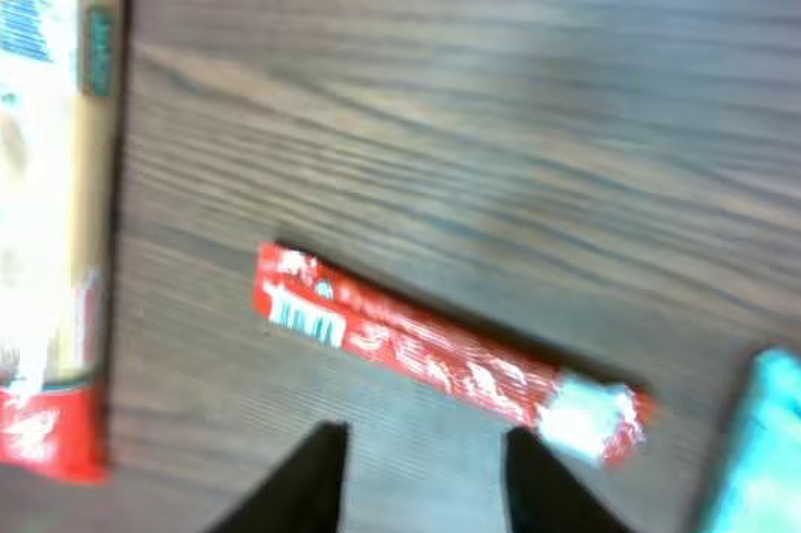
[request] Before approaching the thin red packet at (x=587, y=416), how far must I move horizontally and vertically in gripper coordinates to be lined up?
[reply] right 60 mm, down 55 mm
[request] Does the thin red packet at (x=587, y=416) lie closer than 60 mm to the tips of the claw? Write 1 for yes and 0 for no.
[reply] 0
